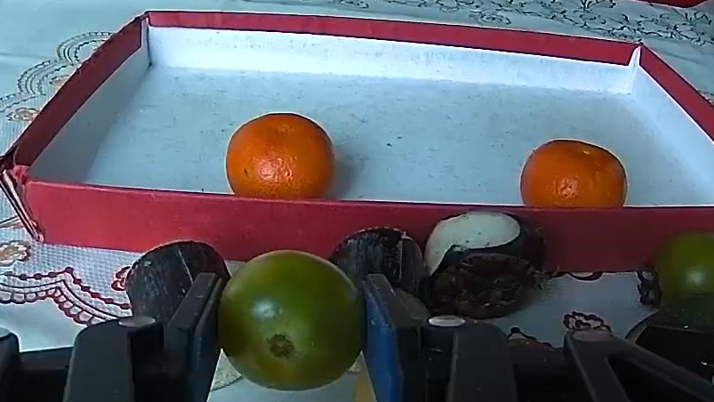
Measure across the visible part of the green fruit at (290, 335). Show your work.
Physical size ≈ 3.0 cm
Edges: (290, 251), (290, 389)
Apparent size = 389 − 251 = 138 px
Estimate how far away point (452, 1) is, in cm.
58.4
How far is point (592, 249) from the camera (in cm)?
22.6
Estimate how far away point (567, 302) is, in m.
0.222
